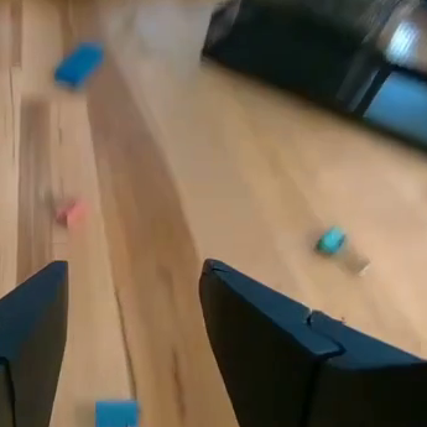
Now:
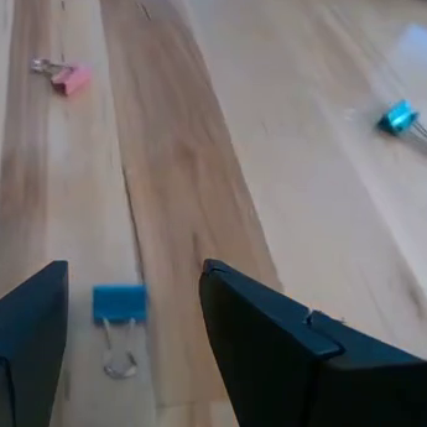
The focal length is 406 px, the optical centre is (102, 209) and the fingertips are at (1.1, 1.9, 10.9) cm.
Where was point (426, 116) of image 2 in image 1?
[355, 237]
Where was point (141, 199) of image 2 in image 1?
[131, 318]
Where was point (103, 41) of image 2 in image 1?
[95, 172]
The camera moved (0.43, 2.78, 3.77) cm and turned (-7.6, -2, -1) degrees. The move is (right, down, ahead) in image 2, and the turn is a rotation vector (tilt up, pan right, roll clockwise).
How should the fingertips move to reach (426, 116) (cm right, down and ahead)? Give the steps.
Same point in image 1: (355, 237)
Lens distortion: small
With the camera's turn undone = (355, 237) rotated by (7.6, 2, 1) degrees = (375, 188)
Disparity in y = 188 − 116 = 72 px
Pixels from centre = 188 − 209 = -21 px
Depth = (focal length × move down − pixels from centre × move ahead) ÷ disparity = (406 × 2.78 − (-21) × 3.77) ÷ 72 = (1128.68 − (-79.17)) ÷ 72 = 1207.85 ÷ 72 = 16.8 cm
Right of the camera ≈ 13.6 cm
Down from the camera ≈ -3.9 cm
Offset = (right, down, depth) − fingertips = (13.6, -3.9, 16.8) − (1.1, 1.9, 10.9) = (12.5, -5.8, 5.9) cm
If I closed now, would that point be between the fingertips? no
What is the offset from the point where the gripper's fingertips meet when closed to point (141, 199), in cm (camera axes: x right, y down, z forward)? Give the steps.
Same point in image 1: (131, 318)
Lens distortion: small
With the camera's turn undone = (131, 318) rotated by (7.6, 2, 1) degrees = (143, 263)
Disparity in y = 263 − 199 = 64 px
Pixels from centre = 263 − 209 = 54 px
Depth = (focal length × move down − pixels from centre × move ahead) ÷ disparity = (406 × 2.78 − 54 × 3.77) ÷ 64 = (1128.68 − 203.58) ÷ 64 = 925.1 ÷ 64 = 14.5 cm
Right of the camera = (x − centre x) × depth ÷ focal length = (141 − 102) × 14.5 ÷ 406 = 1.4 cm
Down from the camera = (y − centre y) × depth ÷ focal length = (199 − 209) × 14.5 ÷ 406 = -0.4 cm
Offset = (right, down, depth) − fingertips = (1.4, -0.4, 14.5) − (1.1, 1.9, 10.9) = (0.3, -2.3, 3.6) cm
If I closed now, would that point be between the fingertips? no
